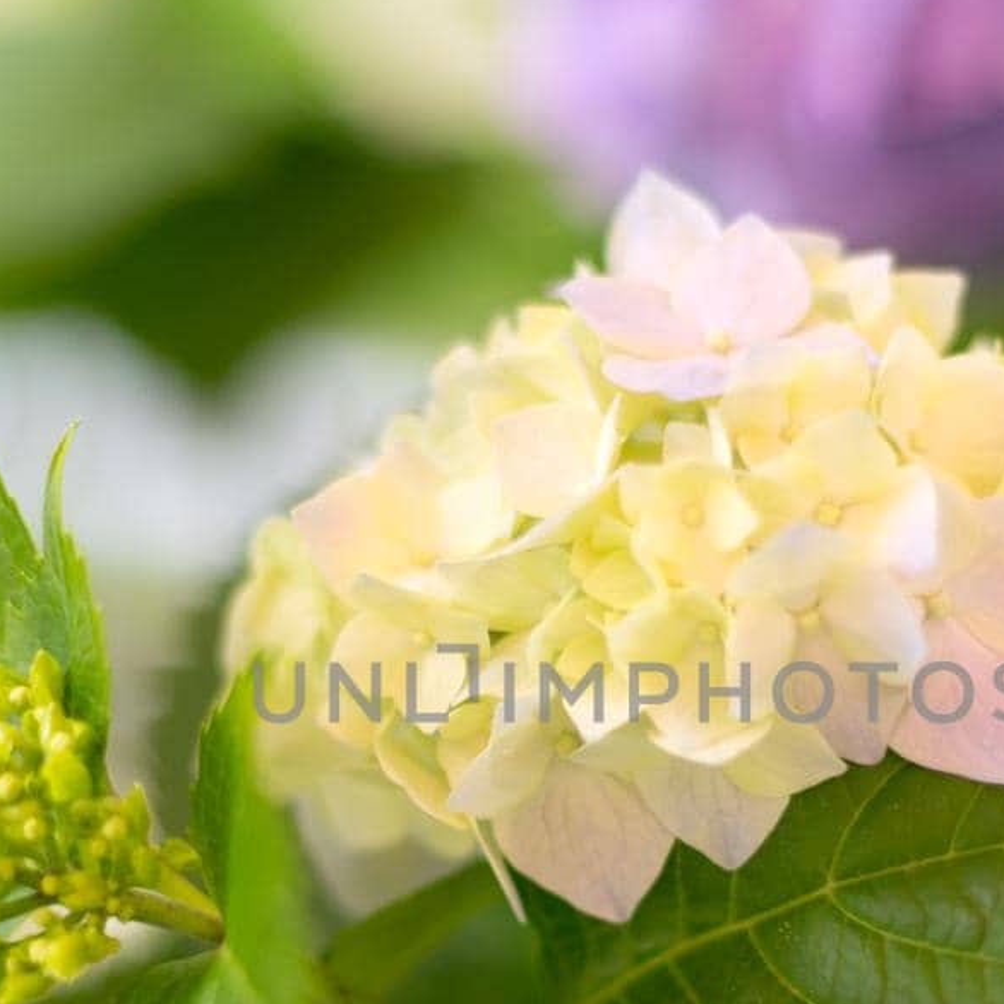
[request] In the real world, how wide is the pale pink petal at (586, 840)?
[reply] about 0.7 inches
[request] What distance is the blurred green leaf at (927, 931) from the camera at?
[reply] about 14.1 inches
[request] What distance separates the yellow hydrangea floret at (710, 557) from the camera?
[reply] about 13.9 inches
